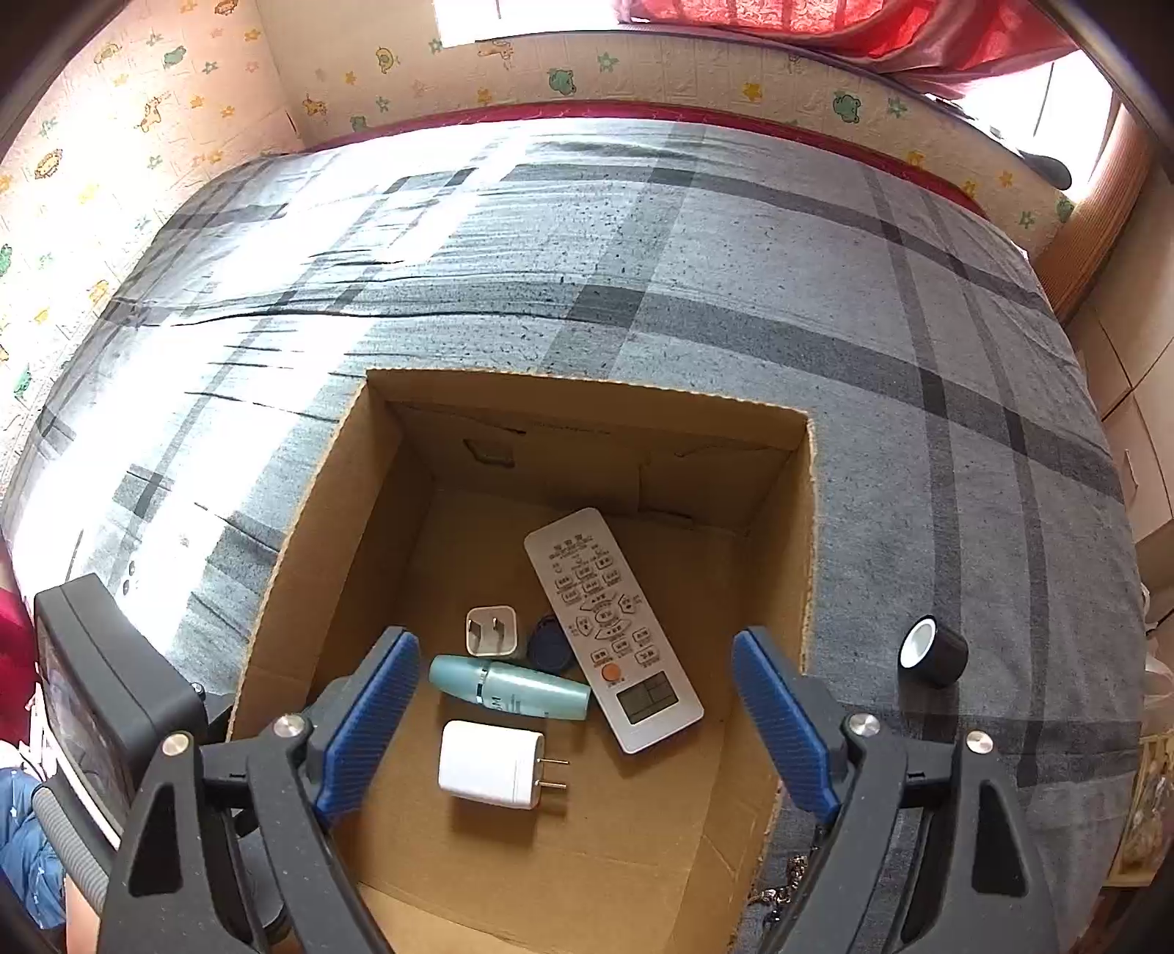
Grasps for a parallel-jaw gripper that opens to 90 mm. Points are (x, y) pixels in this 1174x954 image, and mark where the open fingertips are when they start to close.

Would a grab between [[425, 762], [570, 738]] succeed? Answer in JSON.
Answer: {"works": true}

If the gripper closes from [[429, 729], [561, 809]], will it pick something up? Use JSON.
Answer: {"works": true}

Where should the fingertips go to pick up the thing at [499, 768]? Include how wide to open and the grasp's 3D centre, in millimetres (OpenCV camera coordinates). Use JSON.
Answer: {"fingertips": [[439, 723], [560, 801]], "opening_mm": 79, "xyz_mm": [-44, 136, 214]}

